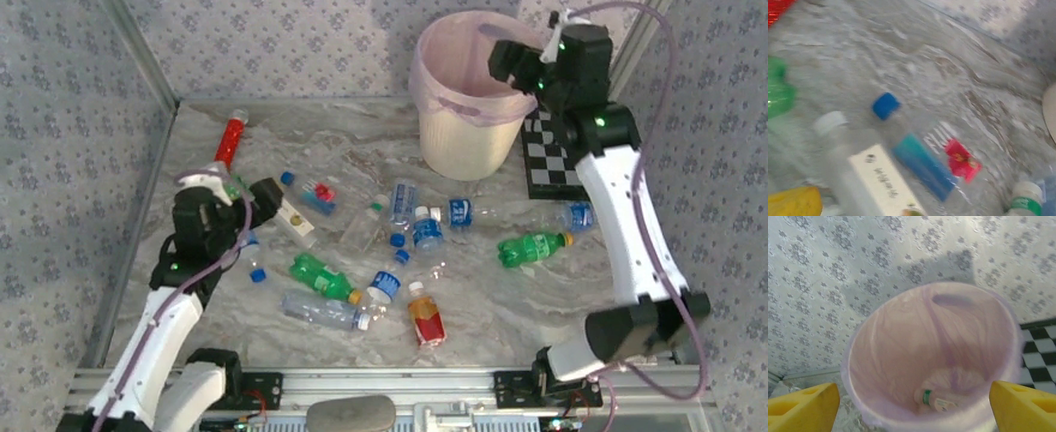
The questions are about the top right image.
the blue-capped bottle at (919, 155) horizontal side vs hand ... left
remaining TCP advance to the blue-capped bottle at (919, 155) (cm) ... 16.3
sideways offset of the white-capped bottle at (863, 189) from fingertips (cm; use signs: + is right) ... -7.3
